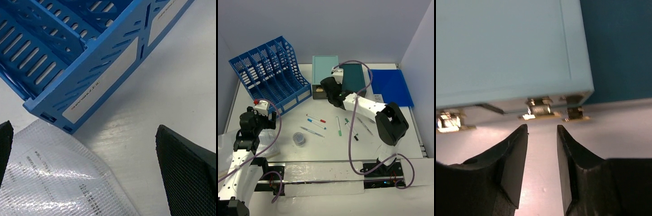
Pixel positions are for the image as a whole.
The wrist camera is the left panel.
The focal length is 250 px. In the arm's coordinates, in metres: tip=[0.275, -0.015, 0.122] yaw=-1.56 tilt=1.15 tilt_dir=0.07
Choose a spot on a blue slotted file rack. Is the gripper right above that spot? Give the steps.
Blue slotted file rack: at (81, 19)
Spot straight below the gripper: (101, 145)
Error right in the picture ≈ -0.022 m
Error up in the picture ≈ 0.142 m
Picture right, in the arm's axes = (cos(yaw), sin(yaw)) = (cos(-1.56), sin(-1.56)) = (0.011, -1.000)
Picture up, in the arm's axes = (-sin(yaw), cos(yaw)) = (1.000, 0.011)
Move = error right · picture right + error up · picture up = -0.022 · (0.011, -1.000) + 0.142 · (1.000, 0.011) = (0.142, 0.024) m
Goal = tip + move = (0.275, -0.015) + (0.142, 0.024) = (0.417, 0.009) m
Length of the move = √(0.142² + 0.024²) = 0.144 m
Lined up (within 0.02 m)? 0.144 ≥ 0.02, so no
